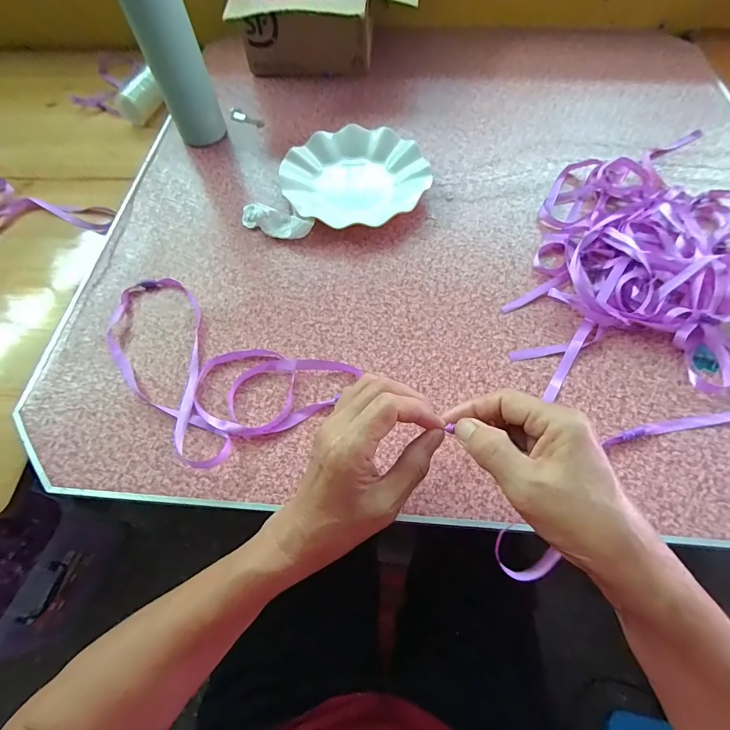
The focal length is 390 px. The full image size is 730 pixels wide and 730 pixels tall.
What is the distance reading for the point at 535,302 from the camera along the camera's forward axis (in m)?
0.420

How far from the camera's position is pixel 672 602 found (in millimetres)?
192

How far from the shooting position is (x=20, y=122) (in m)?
0.802

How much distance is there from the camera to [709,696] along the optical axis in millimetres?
199

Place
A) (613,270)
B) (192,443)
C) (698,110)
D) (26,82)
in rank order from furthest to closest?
(26,82) → (698,110) → (613,270) → (192,443)

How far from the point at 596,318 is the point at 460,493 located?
230 millimetres

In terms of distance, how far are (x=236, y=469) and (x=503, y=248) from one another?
37.6cm

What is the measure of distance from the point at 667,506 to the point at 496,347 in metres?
0.193

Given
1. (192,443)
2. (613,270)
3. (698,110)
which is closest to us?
(192,443)

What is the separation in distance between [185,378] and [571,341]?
38.9cm

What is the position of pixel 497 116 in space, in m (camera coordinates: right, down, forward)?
(0.193, -0.362, 0.571)

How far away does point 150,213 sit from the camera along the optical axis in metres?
0.496

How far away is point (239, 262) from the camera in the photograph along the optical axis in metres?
0.460

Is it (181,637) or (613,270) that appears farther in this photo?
(613,270)

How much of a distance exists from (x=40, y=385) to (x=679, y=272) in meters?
0.649

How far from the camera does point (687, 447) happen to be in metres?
0.344

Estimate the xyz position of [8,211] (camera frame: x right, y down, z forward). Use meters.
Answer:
(-0.491, -0.212, 0.541)

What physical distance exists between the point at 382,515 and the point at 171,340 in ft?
0.971

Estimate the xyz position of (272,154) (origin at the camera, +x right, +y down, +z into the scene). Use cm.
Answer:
(-13.0, -29.5, 55.0)

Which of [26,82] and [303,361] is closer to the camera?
[303,361]

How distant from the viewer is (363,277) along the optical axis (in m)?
0.446

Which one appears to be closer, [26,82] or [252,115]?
[252,115]

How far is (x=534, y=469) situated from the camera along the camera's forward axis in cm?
22.0
